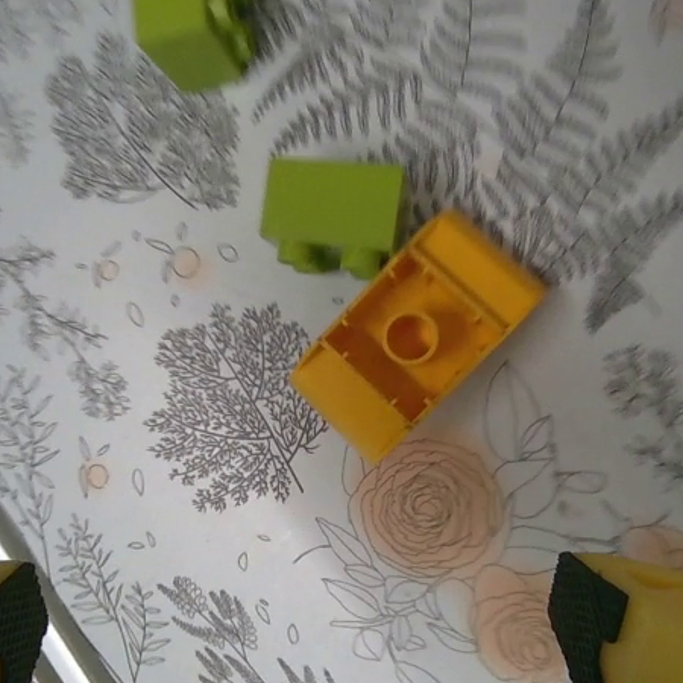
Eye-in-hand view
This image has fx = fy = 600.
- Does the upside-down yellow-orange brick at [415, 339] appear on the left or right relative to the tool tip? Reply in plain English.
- The lateral correction needed for the upside-down yellow-orange brick at [415, 339] is to the right.
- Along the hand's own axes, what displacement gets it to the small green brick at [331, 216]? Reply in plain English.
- For the jaws to reach the small green brick at [331, 216], they need to travel 0.9 cm right, 4.4 cm up and 6.7 cm forward.
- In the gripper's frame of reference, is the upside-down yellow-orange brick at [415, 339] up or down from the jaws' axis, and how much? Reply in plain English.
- In the tool frame, the upside-down yellow-orange brick at [415, 339]'s up/down displacement from the approach line is 1.5 cm up.
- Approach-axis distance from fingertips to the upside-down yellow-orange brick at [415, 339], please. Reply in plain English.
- The gripper's remaining advance to be level with the upside-down yellow-orange brick at [415, 339] is 6.2 cm.
